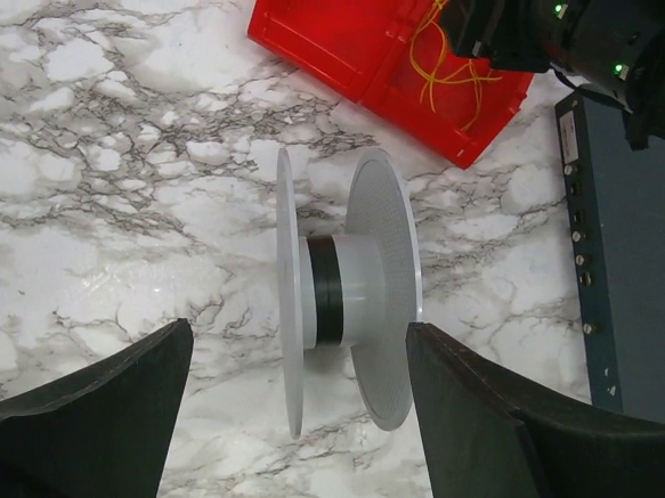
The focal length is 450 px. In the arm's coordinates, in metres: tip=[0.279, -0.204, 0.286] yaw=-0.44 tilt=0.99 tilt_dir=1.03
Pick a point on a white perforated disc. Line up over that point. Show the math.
White perforated disc: pixel (378, 213)
Where the gripper would land: (271, 331)
Error right in the picture ≈ 0.065 m
Error up in the picture ≈ 0.078 m
Picture right, in the arm's axes = (cos(yaw), sin(yaw)) = (cos(-0.44), sin(-0.44)) = (0.905, -0.426)
Picture up, in the arm's axes = (-sin(yaw), cos(yaw)) = (0.426, 0.905)
Move = error right × picture right + error up × picture up = 0.065 × (0.905, -0.426) + 0.078 × (0.426, 0.905) = (0.092, 0.043) m
Target = tip + move = (0.279, -0.204) + (0.092, 0.043) = (0.371, -0.161) m
Length of the move = √(0.092² + 0.043²) = 0.102 m
Lined up before moving (within 0.02 m)? 0.102 ≥ 0.02, so no
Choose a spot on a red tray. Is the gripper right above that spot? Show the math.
Red tray: pixel (353, 42)
Where the gripper would land: (271, 331)
Error right in the picture ≈ 0.078 m
Error up in the picture ≈ 0.288 m
Picture right, in the arm's axes = (cos(yaw), sin(yaw)) = (cos(-0.44), sin(-0.44)) = (0.905, -0.426)
Picture up, in the arm's axes = (-sin(yaw), cos(yaw)) = (0.426, 0.905)
Move = error right × picture right + error up × picture up = 0.078 × (0.905, -0.426) + 0.288 × (0.426, 0.905) = (0.193, 0.227) m
Target = tip + move = (0.279, -0.204) + (0.193, 0.227) = (0.472, 0.023) m
Length of the move = √(0.193² + 0.227²) = 0.298 m
Lined up (within 0.02 m)? 0.298 ≥ 0.02, so no
